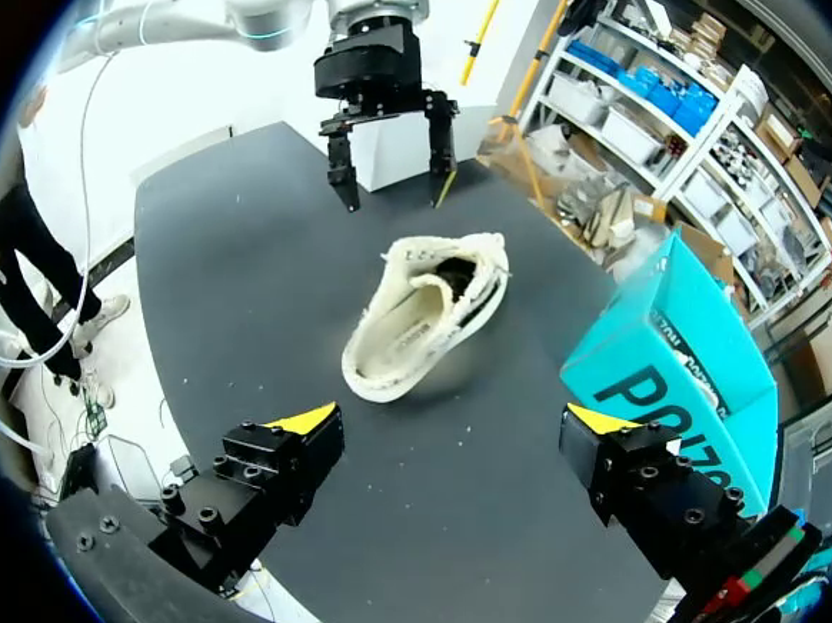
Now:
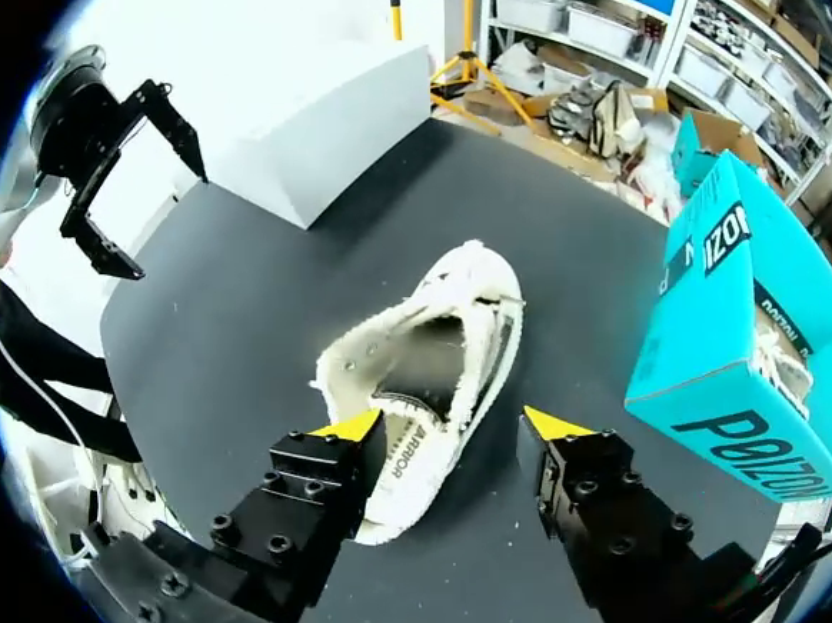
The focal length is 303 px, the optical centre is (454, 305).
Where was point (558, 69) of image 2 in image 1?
[581, 158]
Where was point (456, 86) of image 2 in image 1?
[489, 144]
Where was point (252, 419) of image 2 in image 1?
[285, 293]
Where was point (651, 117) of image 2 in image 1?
[646, 224]
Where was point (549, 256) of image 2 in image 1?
[529, 269]
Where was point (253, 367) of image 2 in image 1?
[301, 260]
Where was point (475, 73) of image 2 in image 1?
[509, 138]
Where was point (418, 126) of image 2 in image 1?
[464, 160]
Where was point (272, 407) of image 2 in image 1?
[307, 290]
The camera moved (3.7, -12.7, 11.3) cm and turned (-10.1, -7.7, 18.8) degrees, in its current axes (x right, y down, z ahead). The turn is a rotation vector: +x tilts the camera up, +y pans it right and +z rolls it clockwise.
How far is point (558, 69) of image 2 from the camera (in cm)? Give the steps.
In image 1: (581, 158)
Lens distortion: too large to triangulate
Depth: about 145.4 cm
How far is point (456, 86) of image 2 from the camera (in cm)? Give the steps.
In image 1: (489, 144)
Lens distortion: too large to triangulate
Depth: about 168.6 cm
